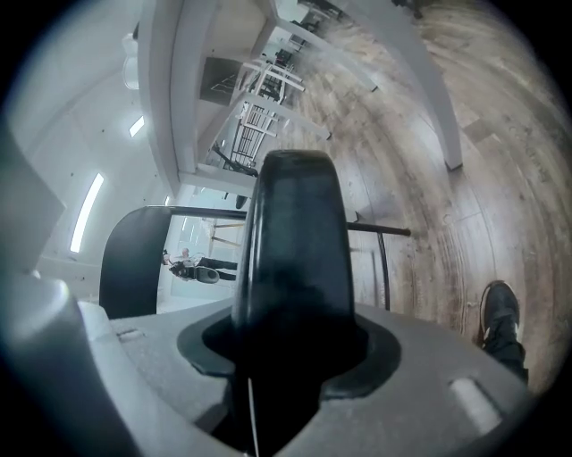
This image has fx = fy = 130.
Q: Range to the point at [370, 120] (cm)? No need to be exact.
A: Looks like 57 cm.
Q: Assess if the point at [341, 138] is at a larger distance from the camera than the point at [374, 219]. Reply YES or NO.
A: YES
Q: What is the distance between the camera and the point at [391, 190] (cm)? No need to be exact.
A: Estimated at 47 cm.
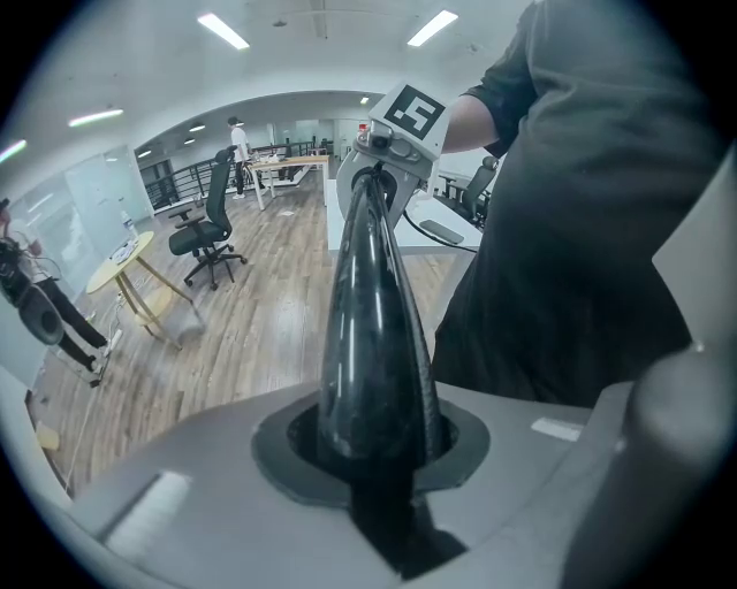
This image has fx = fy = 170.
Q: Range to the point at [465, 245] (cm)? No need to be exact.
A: Looks like 49 cm.
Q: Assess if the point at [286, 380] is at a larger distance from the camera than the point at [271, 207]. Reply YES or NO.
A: NO
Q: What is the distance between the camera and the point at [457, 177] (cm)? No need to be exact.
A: Estimated at 214 cm.
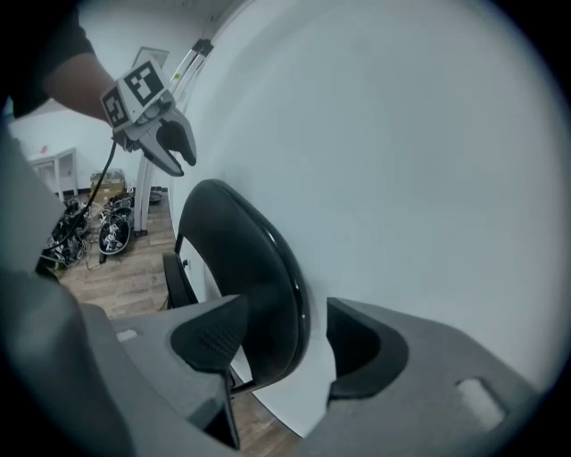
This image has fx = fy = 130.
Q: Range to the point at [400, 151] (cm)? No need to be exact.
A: Looks like 8 cm.
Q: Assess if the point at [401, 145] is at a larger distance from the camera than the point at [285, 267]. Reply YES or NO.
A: NO
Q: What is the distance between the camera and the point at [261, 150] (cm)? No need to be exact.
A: Estimated at 17 cm.
